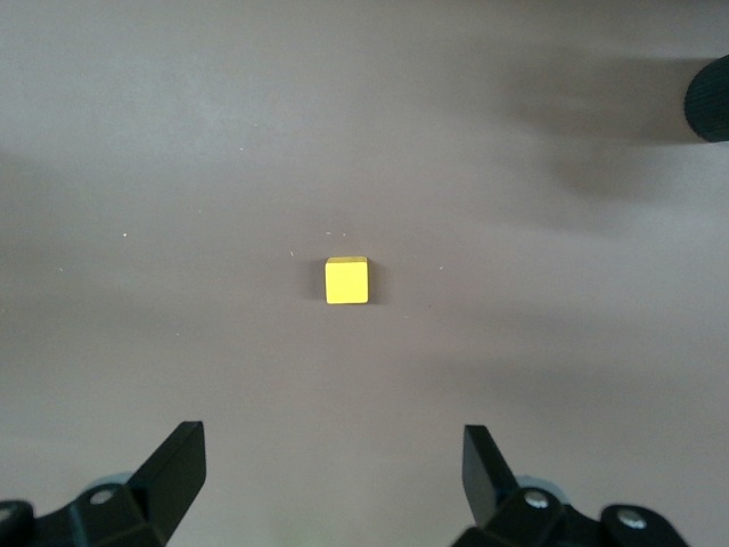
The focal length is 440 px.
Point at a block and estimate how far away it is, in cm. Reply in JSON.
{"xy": [347, 282], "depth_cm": 51.8}
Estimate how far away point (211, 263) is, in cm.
57.2
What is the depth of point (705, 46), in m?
0.509
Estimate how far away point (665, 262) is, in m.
0.555
